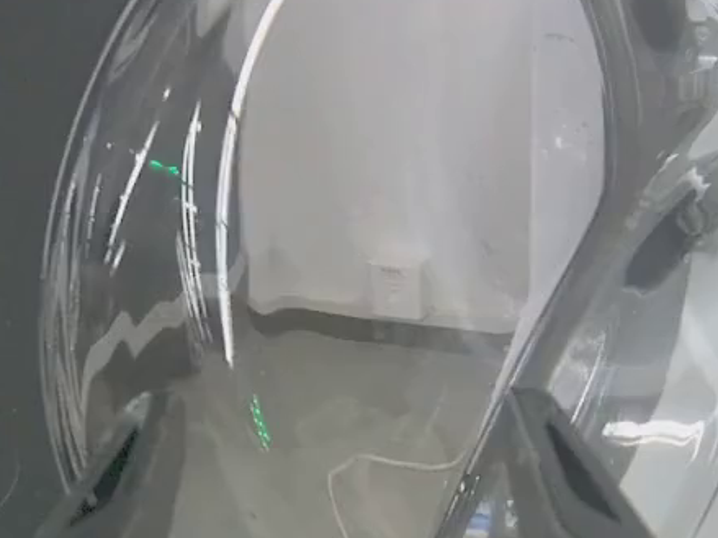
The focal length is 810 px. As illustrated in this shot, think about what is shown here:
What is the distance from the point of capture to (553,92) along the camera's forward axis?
25.1 centimetres

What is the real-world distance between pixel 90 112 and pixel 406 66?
0.086 meters

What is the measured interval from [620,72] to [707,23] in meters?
0.036

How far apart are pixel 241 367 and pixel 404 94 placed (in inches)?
3.50

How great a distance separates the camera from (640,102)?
0.861ft

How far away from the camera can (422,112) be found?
9.19 inches

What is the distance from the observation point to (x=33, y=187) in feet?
0.655

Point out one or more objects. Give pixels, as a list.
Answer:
- door glass [360,201]

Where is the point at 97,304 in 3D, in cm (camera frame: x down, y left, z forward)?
(1.0, 6.8, 20.6)

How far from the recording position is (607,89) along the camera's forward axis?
0.258m

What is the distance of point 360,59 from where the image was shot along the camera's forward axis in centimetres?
22.6

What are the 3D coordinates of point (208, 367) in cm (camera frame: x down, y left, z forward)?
(2.6, 3.9, 20.8)

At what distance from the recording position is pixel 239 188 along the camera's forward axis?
0.697 ft

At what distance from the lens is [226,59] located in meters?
0.213
